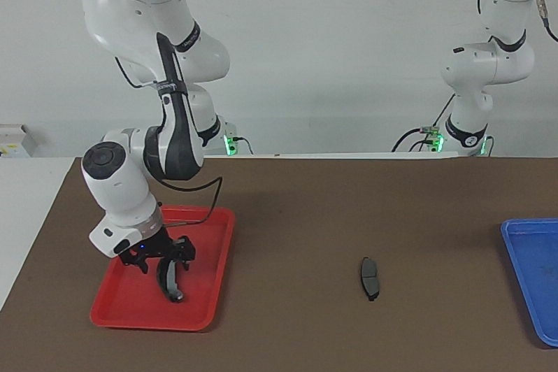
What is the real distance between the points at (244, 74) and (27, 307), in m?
1.144
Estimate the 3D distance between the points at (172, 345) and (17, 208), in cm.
60.4
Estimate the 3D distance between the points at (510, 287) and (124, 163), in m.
0.843
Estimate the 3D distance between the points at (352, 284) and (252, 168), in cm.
46.6
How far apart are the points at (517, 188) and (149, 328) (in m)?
0.993
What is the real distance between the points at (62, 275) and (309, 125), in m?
1.228
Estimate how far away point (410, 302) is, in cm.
97.9
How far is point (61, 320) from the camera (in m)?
0.933
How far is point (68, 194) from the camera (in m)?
1.145
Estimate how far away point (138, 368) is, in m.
0.878
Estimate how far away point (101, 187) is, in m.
0.690
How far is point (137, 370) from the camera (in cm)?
87.6
